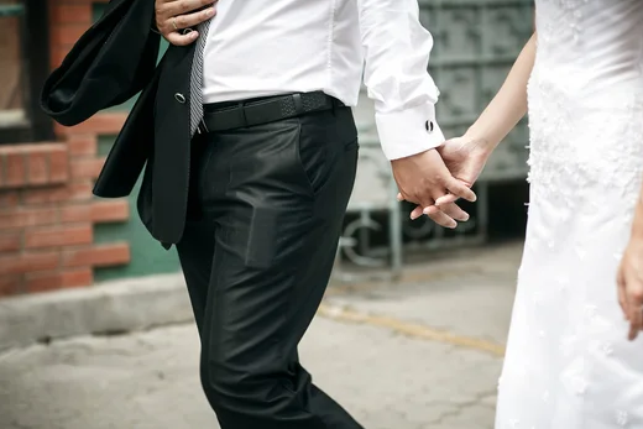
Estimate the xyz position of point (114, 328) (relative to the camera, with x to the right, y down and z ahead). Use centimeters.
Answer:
(-97, 53, 553)

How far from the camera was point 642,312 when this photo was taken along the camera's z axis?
202cm

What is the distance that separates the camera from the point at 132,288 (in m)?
5.57

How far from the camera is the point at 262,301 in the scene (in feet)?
8.80

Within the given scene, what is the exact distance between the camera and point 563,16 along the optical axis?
230 cm

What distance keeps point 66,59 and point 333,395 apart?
210 cm

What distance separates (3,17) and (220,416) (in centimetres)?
322

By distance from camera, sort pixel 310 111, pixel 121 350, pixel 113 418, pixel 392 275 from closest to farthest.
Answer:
pixel 310 111 → pixel 113 418 → pixel 121 350 → pixel 392 275

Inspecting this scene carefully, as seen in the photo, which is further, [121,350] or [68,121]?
[121,350]

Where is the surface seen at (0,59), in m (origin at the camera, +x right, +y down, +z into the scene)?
(-1.48, -0.71, 5.43)

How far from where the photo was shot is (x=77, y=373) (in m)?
4.95

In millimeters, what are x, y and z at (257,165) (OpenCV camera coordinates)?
(-146, -114, 2706)

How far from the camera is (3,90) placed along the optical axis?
5.45m

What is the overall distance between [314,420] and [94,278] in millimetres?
3028

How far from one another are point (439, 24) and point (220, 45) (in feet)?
14.1

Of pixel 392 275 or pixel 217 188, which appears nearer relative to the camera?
pixel 217 188

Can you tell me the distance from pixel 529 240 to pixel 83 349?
10.7ft

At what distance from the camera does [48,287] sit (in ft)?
17.9

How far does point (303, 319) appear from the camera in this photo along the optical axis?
2.80 meters

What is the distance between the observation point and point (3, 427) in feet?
14.1

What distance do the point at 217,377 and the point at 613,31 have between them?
1171 millimetres

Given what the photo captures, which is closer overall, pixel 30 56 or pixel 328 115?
pixel 328 115

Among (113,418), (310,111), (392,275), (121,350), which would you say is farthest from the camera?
(392,275)
